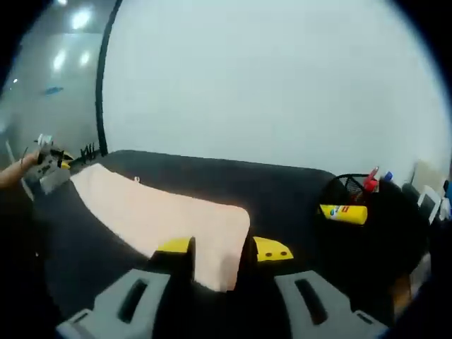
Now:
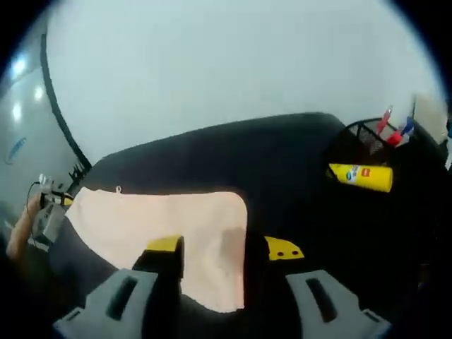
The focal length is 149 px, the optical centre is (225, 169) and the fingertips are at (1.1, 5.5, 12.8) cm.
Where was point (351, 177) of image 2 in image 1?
[333, 213]
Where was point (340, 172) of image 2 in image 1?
[326, 210]
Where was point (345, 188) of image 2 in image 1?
[329, 223]
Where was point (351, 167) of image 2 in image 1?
[335, 206]
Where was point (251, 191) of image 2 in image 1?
[255, 211]
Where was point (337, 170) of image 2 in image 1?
[325, 209]
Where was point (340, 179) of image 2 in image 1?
[326, 215]
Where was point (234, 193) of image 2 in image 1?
[242, 210]
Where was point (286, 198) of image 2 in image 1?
[281, 221]
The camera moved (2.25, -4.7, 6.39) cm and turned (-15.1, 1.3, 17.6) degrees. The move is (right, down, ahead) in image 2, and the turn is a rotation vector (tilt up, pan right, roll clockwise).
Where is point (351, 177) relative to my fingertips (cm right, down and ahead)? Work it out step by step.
Same point in image 1: (333, 213)
Lens distortion: large, but it mostly cancels out here
With the camera's turn undone = (333, 213) rotated by (15.1, -1.3, -17.6) degrees = (329, 140)
Parallax in y = 140 - 177 = -37 px
Pixels from centre = 140 - 169 = -29 px
Depth = (focal length * move down - pixels from centre * move ahead) / parallax = (149 * (-4.7) - (-29) * 6.39) / (-37) = (-700.3 - (-185.31)) / (-37) = -514.99 / (-37) = 13.9 cm
Right of the camera: about 16.0 cm
Down from the camera: about 1.0 cm
Offset = (right, down, depth) - fingertips = (16.0, 1.0, 13.9) - (1.1, 5.5, 12.8) = (14.9, -4.5, 1.1) cm
Between the fingers? no
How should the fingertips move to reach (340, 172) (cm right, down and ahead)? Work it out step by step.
Same point in image 1: (326, 210)
Lens distortion: large, but it mostly cancels out here
With the camera's turn undone = (326, 210) rotated by (15.1, -1.3, -17.6) degrees = (322, 139)
Parallax in y = 139 - 172 = -33 px
Pixels from centre = 139 - 169 = -30 px
Depth = (focal length * move down - pixels from centre * move ahead) / parallax = (149 * (-4.7) - (-30) * 6.39) / (-33) = (-700.3 - (-191.7)) / (-33) = -508.6 / (-33) = 15.4 cm
Right of the camera: about 15.2 cm
Down from the camera: about 0.4 cm
Offset = (right, down, depth) - fingertips = (15.2, 0.4, 15.4) - (1.1, 5.5, 12.8) = (14.1, -5.1, 2.6) cm
Between the fingers? no
